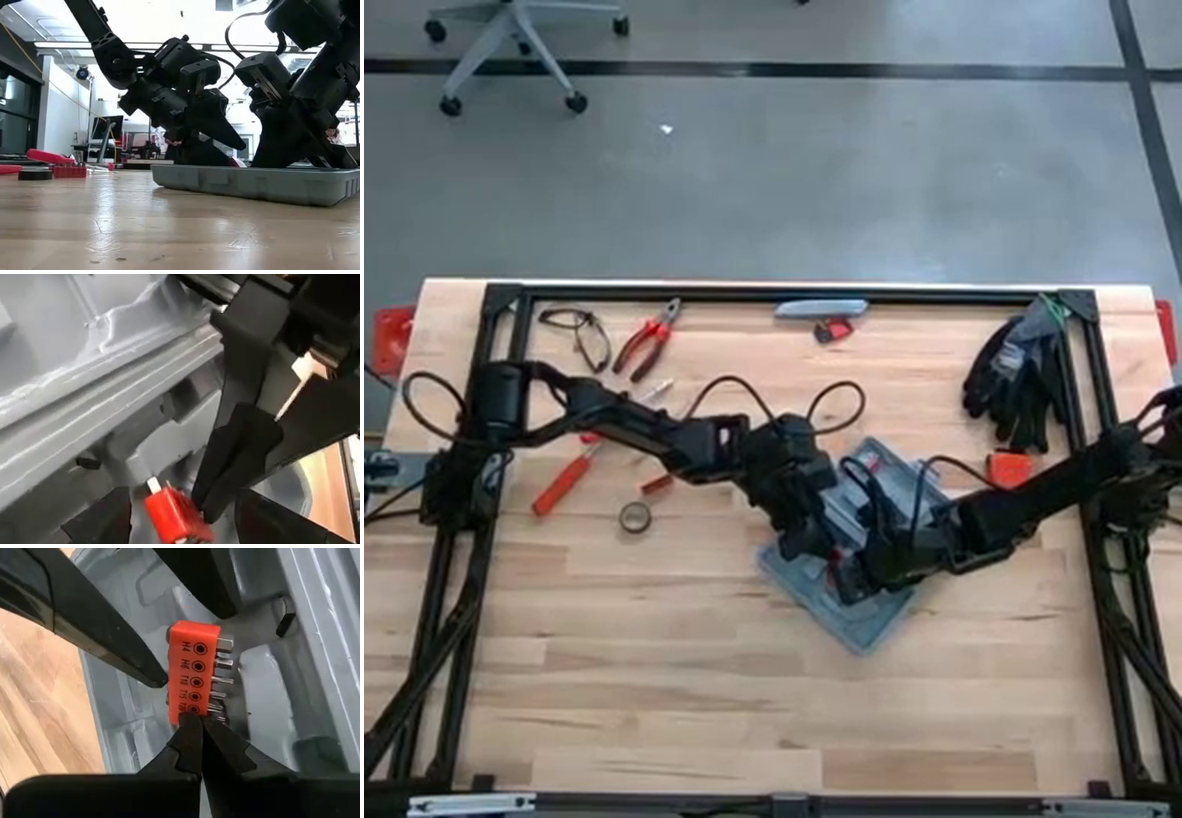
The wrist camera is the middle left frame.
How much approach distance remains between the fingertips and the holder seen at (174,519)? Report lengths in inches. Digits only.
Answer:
0.5
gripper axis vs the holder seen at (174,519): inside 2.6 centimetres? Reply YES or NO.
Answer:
YES
